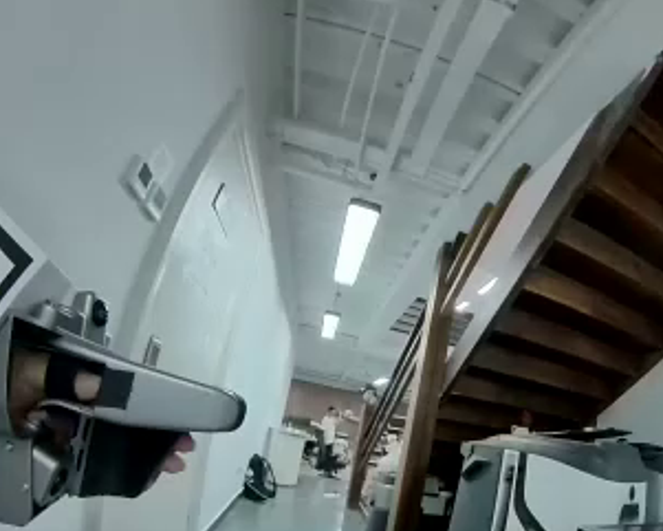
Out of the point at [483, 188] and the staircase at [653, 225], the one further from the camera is the point at [483, 188].
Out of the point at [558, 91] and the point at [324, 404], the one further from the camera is the point at [324, 404].
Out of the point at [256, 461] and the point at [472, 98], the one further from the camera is the point at [256, 461].
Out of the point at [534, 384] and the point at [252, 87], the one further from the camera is the point at [534, 384].
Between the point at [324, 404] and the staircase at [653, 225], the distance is 378cm.
